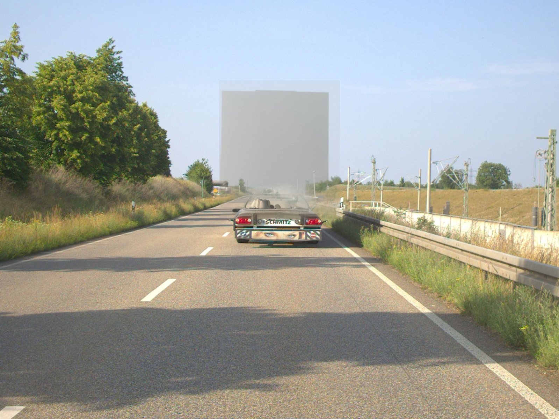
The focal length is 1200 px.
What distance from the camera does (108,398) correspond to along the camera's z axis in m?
8.76

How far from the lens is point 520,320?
11623 millimetres

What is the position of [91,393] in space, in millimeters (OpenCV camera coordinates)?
(-1392, 1355, 8877)

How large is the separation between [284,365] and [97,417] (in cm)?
268

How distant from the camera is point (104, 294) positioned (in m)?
17.3

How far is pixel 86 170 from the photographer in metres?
63.7

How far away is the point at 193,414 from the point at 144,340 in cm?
398

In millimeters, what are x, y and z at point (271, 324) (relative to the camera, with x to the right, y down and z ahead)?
(-93, 1308, 13730)

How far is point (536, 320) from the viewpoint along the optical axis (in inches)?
444

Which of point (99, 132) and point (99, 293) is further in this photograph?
point (99, 132)

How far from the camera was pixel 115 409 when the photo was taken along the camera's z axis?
838 centimetres

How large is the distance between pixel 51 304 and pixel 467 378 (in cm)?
752

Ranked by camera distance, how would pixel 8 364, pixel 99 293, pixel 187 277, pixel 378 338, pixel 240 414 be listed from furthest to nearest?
1. pixel 187 277
2. pixel 99 293
3. pixel 378 338
4. pixel 8 364
5. pixel 240 414

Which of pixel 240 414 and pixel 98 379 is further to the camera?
pixel 98 379

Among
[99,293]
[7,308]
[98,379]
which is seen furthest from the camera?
[99,293]

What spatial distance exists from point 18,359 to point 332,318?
4864 mm

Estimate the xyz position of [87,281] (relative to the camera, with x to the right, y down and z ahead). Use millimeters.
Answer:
(-3152, 1174, 19711)

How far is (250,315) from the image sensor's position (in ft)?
48.2

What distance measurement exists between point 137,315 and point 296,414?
646cm

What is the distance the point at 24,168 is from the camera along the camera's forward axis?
4767cm

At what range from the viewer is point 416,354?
11384 millimetres

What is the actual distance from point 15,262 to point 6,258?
0.21 meters

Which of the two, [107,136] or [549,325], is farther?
[107,136]
